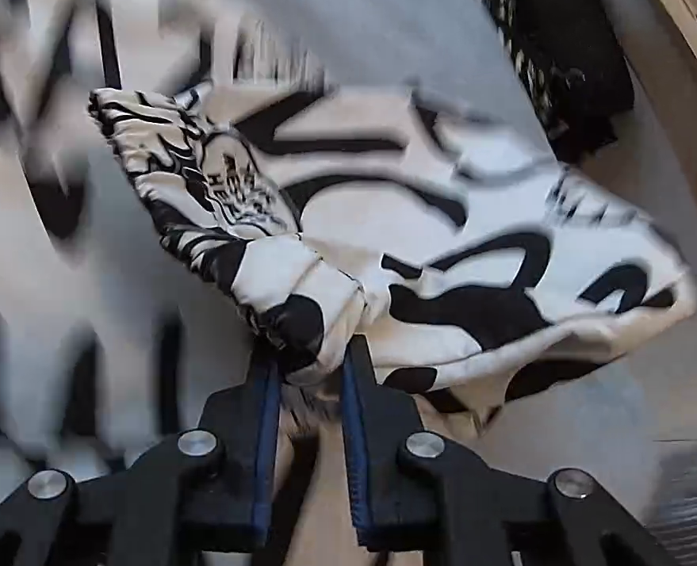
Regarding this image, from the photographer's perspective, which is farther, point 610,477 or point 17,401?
point 610,477

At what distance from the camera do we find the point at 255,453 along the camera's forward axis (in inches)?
3.34

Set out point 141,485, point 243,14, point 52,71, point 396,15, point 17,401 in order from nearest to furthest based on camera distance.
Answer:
point 141,485 < point 17,401 < point 52,71 < point 243,14 < point 396,15

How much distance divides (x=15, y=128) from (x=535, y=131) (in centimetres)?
50.8

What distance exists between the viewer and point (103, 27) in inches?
7.32

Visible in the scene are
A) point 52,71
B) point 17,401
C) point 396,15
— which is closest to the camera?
point 17,401

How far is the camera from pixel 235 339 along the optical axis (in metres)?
0.19

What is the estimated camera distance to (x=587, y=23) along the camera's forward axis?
0.72 meters

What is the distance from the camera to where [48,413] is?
0.14m

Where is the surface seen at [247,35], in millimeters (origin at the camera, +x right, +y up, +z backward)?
(-56, 140, -249)

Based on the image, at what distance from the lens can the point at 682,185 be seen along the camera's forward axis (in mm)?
885

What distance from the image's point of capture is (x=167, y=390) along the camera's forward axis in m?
0.17

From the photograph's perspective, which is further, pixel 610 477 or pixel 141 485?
pixel 610 477

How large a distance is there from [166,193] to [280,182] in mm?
43

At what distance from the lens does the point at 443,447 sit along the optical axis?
3.15 inches

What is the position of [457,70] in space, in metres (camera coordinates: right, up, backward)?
(0.104, 0.193, -0.416)

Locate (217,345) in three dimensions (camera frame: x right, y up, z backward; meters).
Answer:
(-0.051, -0.025, -0.188)

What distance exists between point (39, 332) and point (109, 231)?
0.157 ft

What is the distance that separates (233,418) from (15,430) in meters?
0.09

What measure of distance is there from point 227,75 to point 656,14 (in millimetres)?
1026

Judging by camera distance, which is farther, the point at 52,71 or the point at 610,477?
the point at 610,477

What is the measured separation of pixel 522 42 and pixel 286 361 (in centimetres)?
85.0

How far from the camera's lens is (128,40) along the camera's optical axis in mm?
194
